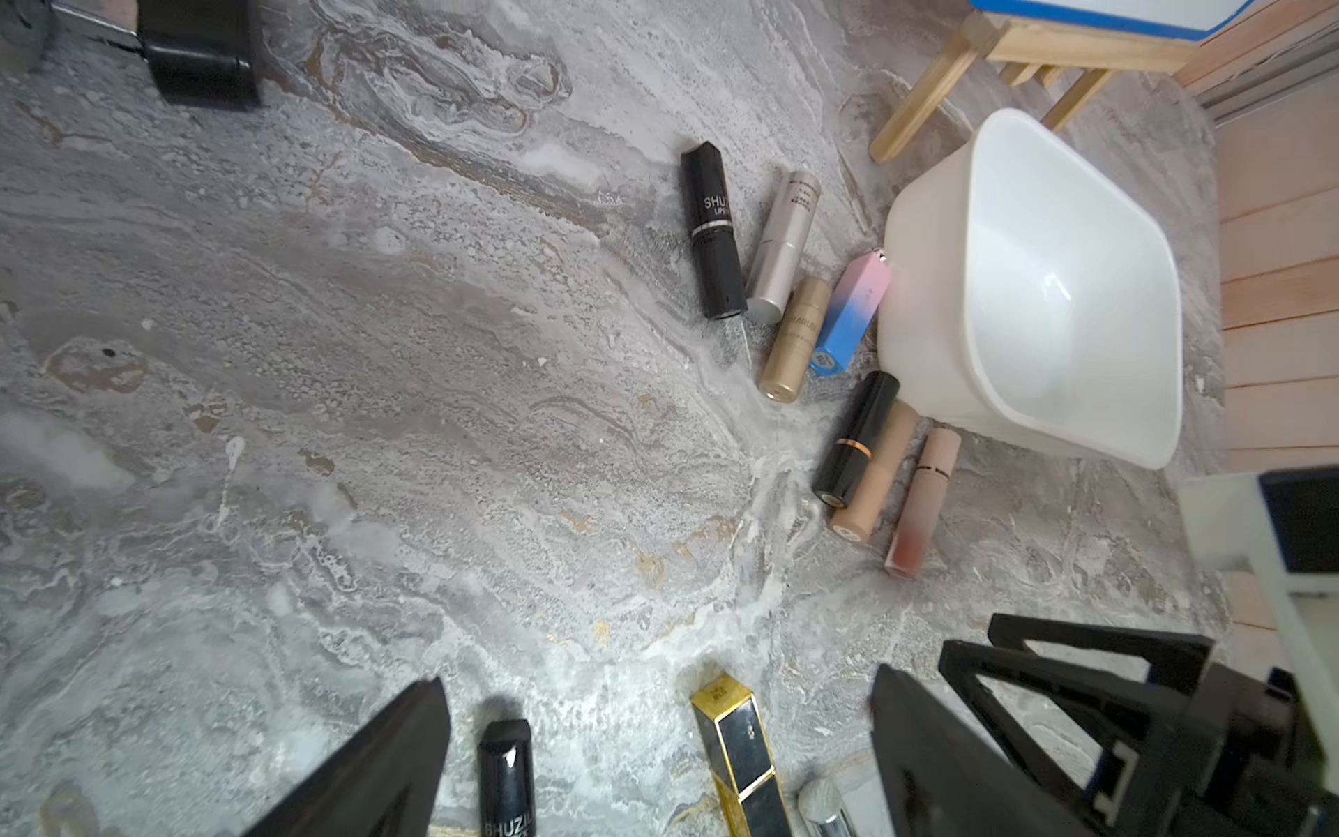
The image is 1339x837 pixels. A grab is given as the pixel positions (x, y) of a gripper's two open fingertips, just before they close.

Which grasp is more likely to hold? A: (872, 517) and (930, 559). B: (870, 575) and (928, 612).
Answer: A

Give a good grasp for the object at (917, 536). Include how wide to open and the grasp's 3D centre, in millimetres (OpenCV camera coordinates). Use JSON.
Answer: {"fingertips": [[872, 511], [934, 550]], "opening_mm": 59, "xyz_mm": [150, 59, 284]}

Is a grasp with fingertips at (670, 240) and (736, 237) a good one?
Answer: Yes

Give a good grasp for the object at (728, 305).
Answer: [[651, 234], [748, 218]]

